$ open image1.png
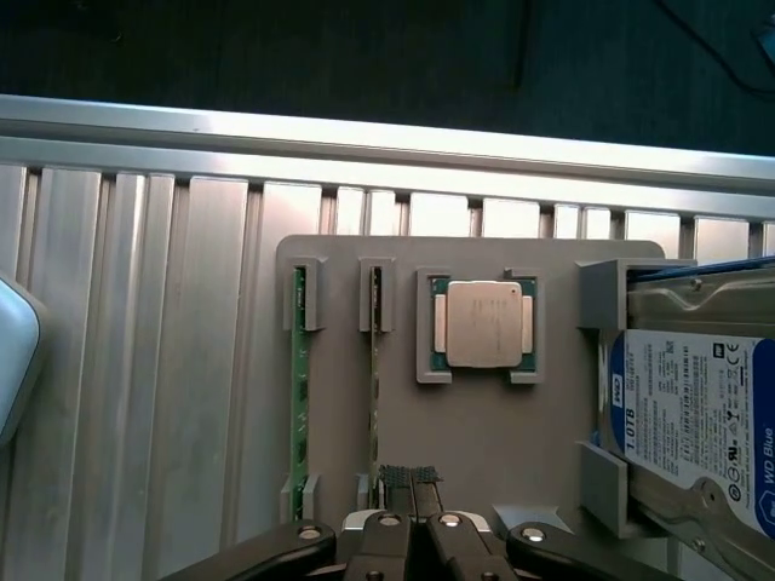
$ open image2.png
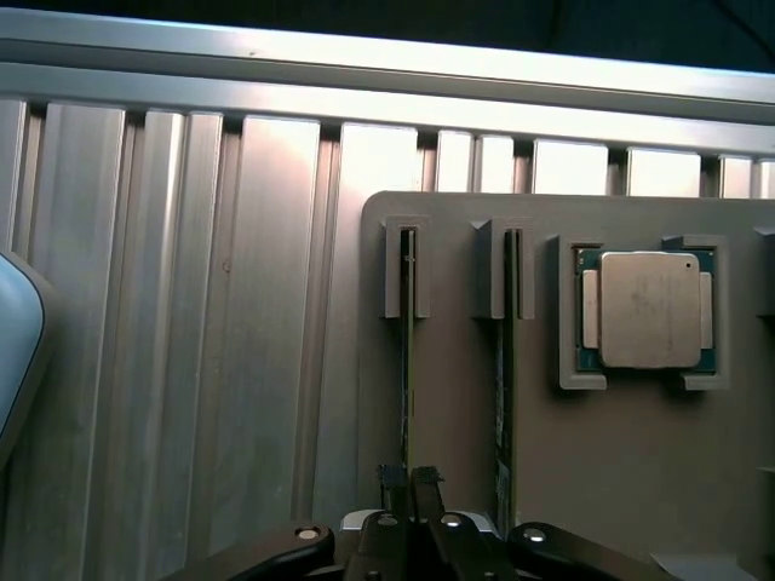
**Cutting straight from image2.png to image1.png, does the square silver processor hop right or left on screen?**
left

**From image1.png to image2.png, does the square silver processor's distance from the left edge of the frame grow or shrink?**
grow

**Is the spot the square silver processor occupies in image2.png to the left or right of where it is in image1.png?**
right

